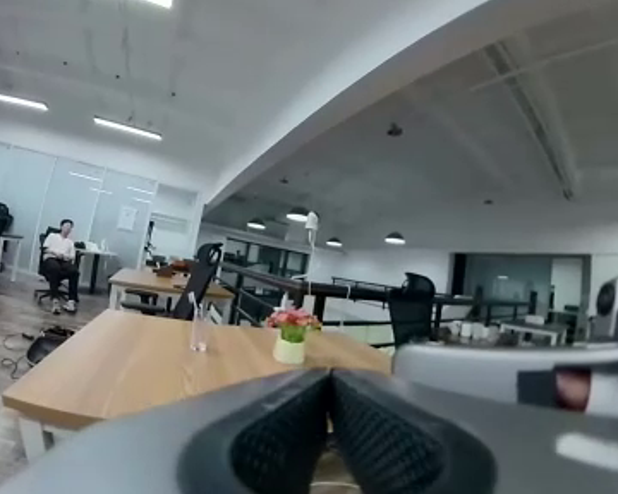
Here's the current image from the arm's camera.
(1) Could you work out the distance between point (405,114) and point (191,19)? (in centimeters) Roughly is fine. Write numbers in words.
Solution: two hundred ninety-four centimetres
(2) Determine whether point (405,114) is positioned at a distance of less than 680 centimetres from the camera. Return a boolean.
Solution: true
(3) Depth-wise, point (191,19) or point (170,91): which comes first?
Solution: point (191,19)
